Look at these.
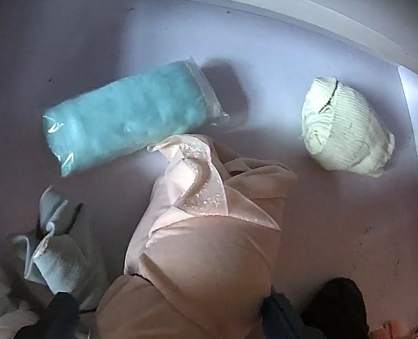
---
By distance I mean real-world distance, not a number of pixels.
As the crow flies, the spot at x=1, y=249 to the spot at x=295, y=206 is 10 inches.
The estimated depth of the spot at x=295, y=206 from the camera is 11 inches.
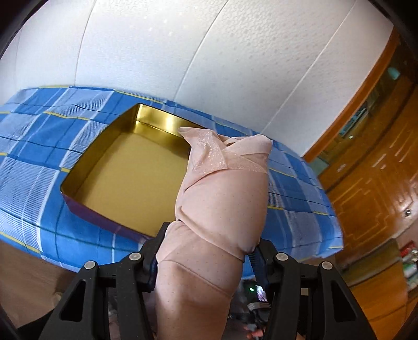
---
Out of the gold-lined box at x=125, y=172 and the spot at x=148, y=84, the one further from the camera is the spot at x=148, y=84.
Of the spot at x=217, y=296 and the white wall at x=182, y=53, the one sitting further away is the white wall at x=182, y=53.
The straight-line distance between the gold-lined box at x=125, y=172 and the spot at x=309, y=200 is 23 inches.
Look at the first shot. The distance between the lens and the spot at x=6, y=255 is 7 inches.
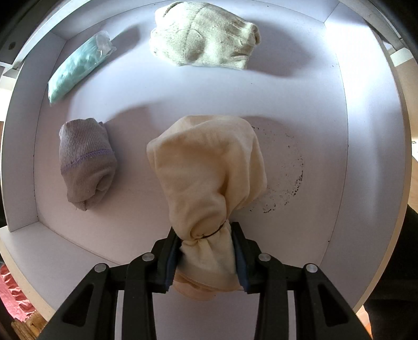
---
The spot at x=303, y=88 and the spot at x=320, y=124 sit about 3 inches from each other.
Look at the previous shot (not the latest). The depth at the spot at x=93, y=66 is 12 inches.
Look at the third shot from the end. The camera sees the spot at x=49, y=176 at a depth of 9 inches.
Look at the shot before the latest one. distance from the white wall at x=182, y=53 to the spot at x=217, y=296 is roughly 21 inches
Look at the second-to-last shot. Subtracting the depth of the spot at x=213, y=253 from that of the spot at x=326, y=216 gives 17 inches.
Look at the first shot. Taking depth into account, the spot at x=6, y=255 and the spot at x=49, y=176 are 3 inches apart.
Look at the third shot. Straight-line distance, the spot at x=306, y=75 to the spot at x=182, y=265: 15 inches.
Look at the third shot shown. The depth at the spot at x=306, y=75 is 10 inches.
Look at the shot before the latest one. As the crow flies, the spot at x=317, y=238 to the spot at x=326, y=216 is 7 inches.
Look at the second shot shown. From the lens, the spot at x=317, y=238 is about 16 inches away.
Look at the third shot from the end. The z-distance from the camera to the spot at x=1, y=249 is 7 inches.
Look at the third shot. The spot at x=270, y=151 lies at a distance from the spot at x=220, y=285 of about 9 inches.
